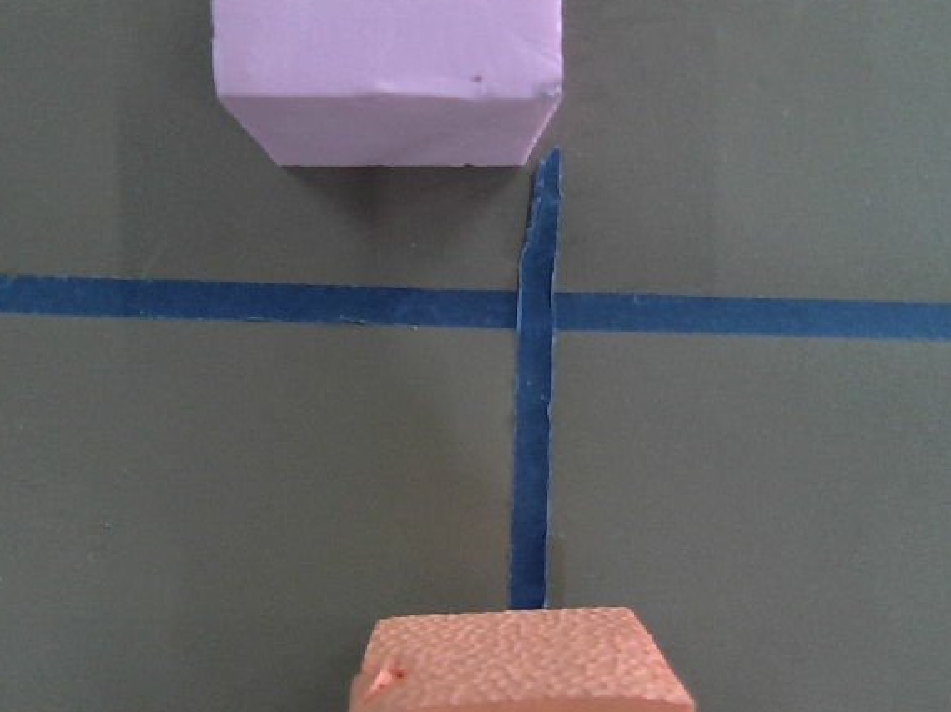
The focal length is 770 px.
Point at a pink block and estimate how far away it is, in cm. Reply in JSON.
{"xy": [357, 55], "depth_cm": 13.8}
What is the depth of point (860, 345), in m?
0.21
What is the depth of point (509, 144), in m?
0.17
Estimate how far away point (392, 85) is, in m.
0.14
